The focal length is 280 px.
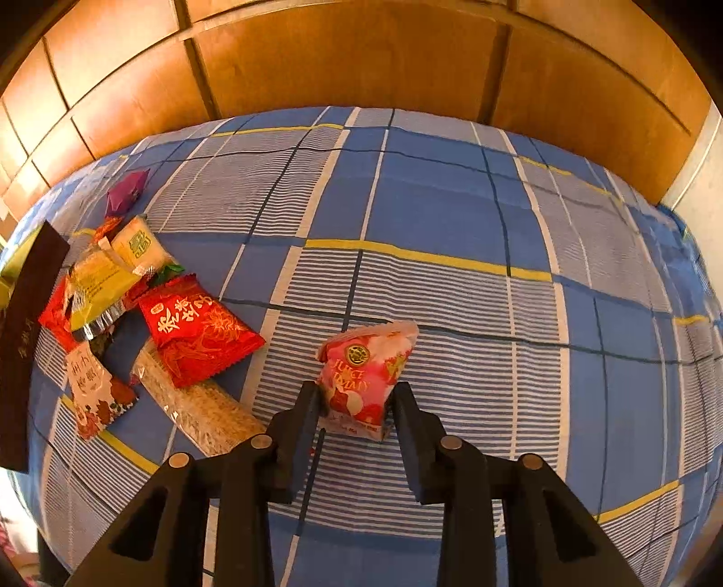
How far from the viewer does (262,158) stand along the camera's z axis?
0.706 feet

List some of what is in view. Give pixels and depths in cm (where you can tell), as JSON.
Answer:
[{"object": "dark box lid", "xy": [23, 333]}, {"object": "red packet", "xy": [199, 324], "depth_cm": 12.7}, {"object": "pink snack packet", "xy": [365, 374], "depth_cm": 10.5}, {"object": "yellow packet", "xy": [101, 280]}, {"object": "long clear packet", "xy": [199, 406]}]

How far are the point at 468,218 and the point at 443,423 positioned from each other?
0.135 meters

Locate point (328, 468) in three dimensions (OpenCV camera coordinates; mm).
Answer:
(-12, 68, 112)

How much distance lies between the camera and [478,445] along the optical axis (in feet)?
0.372

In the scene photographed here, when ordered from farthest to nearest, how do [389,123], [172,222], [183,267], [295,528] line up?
[389,123] > [172,222] > [183,267] > [295,528]

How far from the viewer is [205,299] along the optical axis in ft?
0.443

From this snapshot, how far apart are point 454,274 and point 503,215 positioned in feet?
0.245

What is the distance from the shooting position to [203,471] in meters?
0.065

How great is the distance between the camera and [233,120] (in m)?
0.263

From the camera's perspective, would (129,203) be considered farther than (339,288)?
Yes

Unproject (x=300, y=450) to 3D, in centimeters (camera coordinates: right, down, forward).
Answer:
(-1.7, 4.2, 7.8)

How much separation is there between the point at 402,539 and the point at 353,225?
17.9 centimetres

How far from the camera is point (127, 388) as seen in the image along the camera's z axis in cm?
12.2

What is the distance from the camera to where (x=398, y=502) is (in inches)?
4.07

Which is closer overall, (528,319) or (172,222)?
(528,319)

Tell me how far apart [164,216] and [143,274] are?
3.90 inches

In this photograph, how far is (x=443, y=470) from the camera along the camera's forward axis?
2.67 inches
